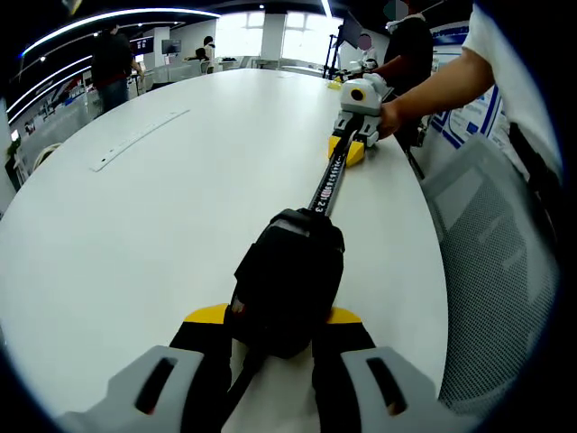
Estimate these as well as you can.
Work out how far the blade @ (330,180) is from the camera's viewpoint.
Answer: I'd estimate 0.239 meters.
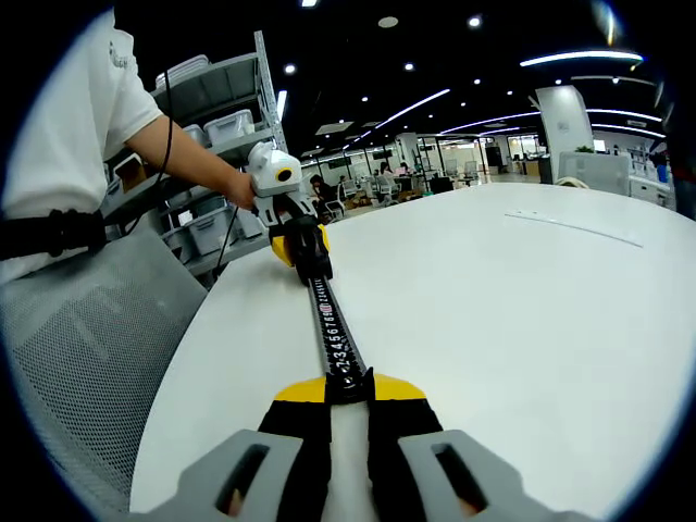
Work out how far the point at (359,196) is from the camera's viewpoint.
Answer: I'd estimate 5.347 meters.
